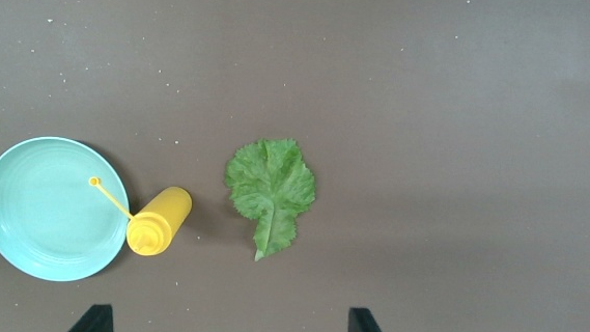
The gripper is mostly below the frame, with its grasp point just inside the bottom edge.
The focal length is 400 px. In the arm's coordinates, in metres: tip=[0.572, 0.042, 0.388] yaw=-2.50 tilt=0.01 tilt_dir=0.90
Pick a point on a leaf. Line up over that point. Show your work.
Leaf: pixel (271, 182)
Going straight down, the gripper lands at: (253, 181)
Offset right in the picture ≈ 0.024 m
Offset up in the picture ≈ 0.000 m
Picture right, in the arm's axes = (cos(yaw), sin(yaw)) = (cos(-2.50), sin(-2.50)) = (-0.801, -0.598)
Picture up, in the arm's axes = (-sin(yaw), cos(yaw)) = (0.598, -0.801)
Move = offset right × picture right + offset up × picture up = 0.024 × (-0.801, -0.598) + 0.000 × (0.598, -0.801) = (-0.019, -0.014) m
Goal = tip + move = (0.572, 0.042) + (-0.019, -0.014) = (0.553, 0.028) m
Length of the move = √((-0.019)² + (-0.014)²) = 0.024 m
Already lined up (within 0.02 m)? 0.024 ≥ 0.02, so no
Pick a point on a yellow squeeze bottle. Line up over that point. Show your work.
Yellow squeeze bottle: pixel (156, 225)
Going straight down, the gripper lands at: (253, 181)
Offset right in the picture ≈ -0.097 m
Offset up in the picture ≈ -0.023 m
Picture right, in the arm's axes = (cos(yaw), sin(yaw)) = (cos(-2.50), sin(-2.50)) = (-0.801, -0.598)
Picture up, in the arm's axes = (-sin(yaw), cos(yaw)) = (0.598, -0.801)
Move = offset right × picture right + offset up × picture up = -0.097 × (-0.801, -0.598) + (-0.023) × (0.598, -0.801) = (0.064, 0.076) m
Goal = tip + move = (0.572, 0.042) + (0.064, 0.076) = (0.636, 0.118) m
Length of the move = √(0.064² + 0.076²) = 0.099 m
Already lined up (within 0.02 m)? 0.099 ≥ 0.02, so no
